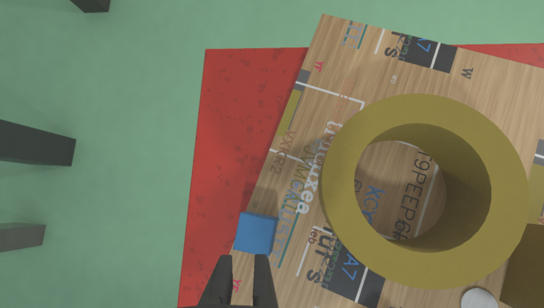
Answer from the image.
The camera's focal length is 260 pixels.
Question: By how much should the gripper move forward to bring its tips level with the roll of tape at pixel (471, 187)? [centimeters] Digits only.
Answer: 4.1

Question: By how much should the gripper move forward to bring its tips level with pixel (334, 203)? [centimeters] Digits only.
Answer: 3.4

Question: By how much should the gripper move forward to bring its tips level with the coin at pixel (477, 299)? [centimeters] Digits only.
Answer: 3.8

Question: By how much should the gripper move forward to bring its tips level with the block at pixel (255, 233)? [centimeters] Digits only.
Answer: 5.5

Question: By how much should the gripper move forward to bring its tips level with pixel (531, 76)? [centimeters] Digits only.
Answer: 8.9

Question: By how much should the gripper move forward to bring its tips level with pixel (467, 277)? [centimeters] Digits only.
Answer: 1.0

